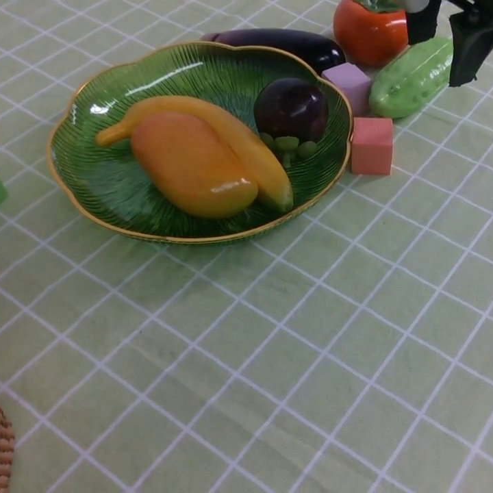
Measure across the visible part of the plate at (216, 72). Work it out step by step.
True span ≈ 23.4 cm
Opposite edges: (52, 131), (349, 154)
Span in the image = √((349 − 52)² + (154 − 131)²) = 298 px
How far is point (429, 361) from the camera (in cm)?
43.0
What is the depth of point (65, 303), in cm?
44.2
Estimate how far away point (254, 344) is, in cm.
43.2
